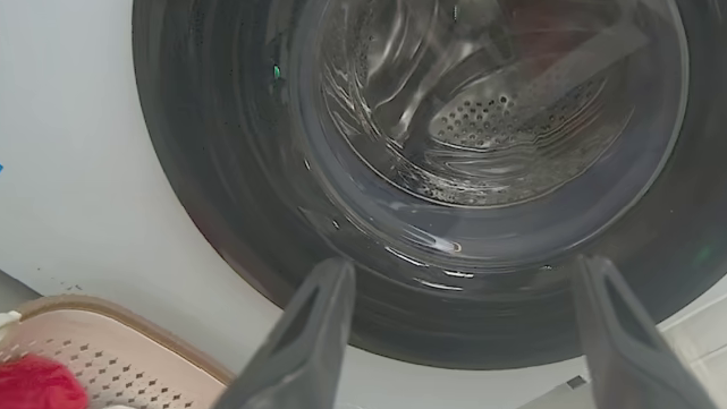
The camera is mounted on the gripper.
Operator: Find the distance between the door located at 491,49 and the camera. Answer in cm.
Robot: 44.6 cm
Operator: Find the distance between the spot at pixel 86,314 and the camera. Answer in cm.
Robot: 50.1 cm
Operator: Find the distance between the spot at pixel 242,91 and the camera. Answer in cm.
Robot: 43.8 cm
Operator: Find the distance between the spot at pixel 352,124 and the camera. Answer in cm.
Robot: 50.5 cm
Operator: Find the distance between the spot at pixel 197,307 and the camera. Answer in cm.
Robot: 58.8 cm
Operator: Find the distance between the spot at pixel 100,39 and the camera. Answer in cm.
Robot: 45.8 cm
